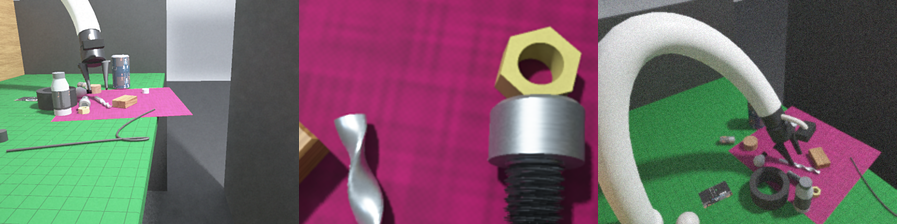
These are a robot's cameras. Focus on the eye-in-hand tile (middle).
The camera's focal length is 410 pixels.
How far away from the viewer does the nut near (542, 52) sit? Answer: 167 mm
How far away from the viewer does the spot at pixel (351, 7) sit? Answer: 177 mm
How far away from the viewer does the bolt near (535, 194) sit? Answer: 135 mm
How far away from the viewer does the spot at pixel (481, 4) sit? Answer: 180 mm
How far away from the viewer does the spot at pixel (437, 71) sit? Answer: 170 mm
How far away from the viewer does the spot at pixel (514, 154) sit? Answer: 135 mm
